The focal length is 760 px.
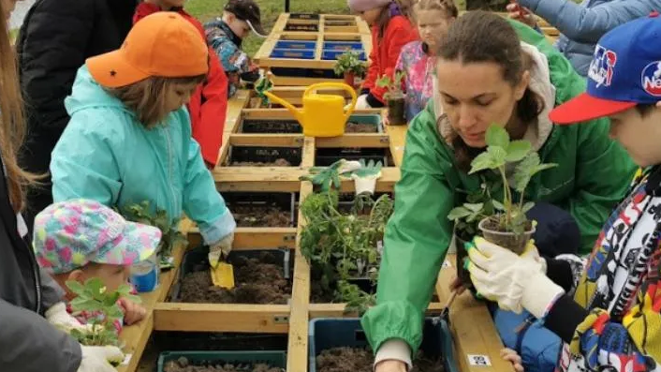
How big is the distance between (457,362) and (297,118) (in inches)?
105

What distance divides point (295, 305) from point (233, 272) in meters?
0.54

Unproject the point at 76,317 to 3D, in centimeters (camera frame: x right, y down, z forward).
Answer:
(-62, 32, 188)

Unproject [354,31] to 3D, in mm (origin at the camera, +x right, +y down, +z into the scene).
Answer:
(276, -1795, 8729)

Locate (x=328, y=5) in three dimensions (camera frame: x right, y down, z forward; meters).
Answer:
(-0.05, -3.74, 15.49)

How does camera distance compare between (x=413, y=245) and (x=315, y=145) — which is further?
(x=315, y=145)

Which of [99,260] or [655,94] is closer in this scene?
[655,94]

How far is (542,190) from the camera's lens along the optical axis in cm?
232

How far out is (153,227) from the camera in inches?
86.3

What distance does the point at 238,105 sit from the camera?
200 inches

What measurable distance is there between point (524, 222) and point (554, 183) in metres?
0.56

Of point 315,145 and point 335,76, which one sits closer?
point 315,145

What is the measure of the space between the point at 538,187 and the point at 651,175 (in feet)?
2.26

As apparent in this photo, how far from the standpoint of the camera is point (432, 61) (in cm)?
406

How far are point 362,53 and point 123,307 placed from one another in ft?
17.5

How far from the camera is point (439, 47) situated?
206 cm

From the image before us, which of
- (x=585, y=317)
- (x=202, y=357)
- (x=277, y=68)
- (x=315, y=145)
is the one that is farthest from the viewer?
(x=277, y=68)

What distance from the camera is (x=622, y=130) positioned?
155 cm

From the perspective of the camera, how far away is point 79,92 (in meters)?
2.43

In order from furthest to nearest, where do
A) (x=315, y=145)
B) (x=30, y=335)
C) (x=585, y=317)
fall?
1. (x=315, y=145)
2. (x=585, y=317)
3. (x=30, y=335)

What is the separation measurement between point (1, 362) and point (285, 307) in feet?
3.82

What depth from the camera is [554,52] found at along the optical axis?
2283 mm

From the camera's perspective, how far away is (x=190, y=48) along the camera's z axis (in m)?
2.32
